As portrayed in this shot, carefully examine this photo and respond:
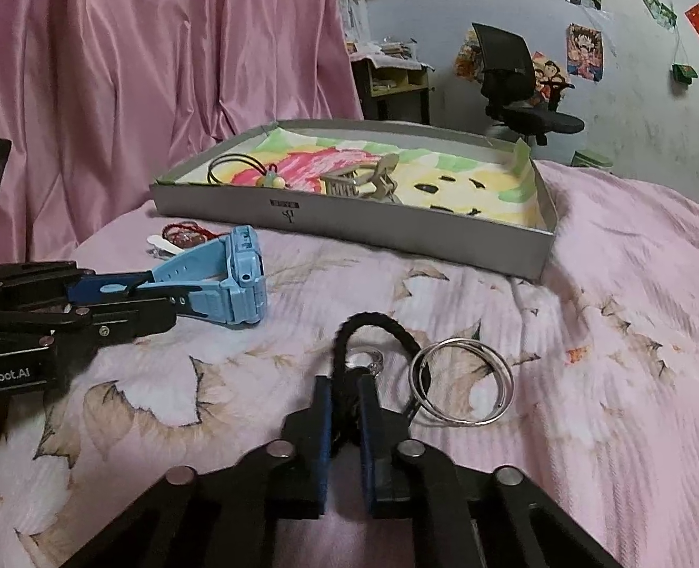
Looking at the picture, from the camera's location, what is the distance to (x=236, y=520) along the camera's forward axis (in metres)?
0.048

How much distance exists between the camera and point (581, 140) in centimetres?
147.7

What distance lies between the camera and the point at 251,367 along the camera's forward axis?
123 millimetres

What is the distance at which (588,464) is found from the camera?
72 mm

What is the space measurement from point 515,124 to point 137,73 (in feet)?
5.298

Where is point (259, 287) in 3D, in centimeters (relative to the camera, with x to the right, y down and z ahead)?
(-4.1, 0.1, 14.4)

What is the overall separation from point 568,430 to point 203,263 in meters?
0.192

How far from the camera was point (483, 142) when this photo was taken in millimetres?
354

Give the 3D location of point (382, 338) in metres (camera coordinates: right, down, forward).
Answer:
(0.016, 0.026, 0.150)

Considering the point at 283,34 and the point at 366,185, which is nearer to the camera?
the point at 366,185

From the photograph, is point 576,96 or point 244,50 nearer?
point 244,50

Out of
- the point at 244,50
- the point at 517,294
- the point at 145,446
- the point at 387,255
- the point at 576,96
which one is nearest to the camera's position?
the point at 145,446

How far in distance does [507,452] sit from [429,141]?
1.236ft

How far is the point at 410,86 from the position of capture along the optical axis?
1.460m

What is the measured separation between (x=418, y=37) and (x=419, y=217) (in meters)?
2.063

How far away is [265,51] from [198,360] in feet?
3.442

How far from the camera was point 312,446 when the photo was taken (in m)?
0.078

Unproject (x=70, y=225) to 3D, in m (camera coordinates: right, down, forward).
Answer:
(-0.531, -0.123, 0.440)

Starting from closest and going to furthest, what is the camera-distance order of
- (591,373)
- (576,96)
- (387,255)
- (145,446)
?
(145,446)
(591,373)
(387,255)
(576,96)

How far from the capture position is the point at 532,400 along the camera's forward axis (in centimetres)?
11.0

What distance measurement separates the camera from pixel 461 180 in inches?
12.00

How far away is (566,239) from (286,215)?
7.98 inches

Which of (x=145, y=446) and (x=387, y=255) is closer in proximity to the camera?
(x=145, y=446)
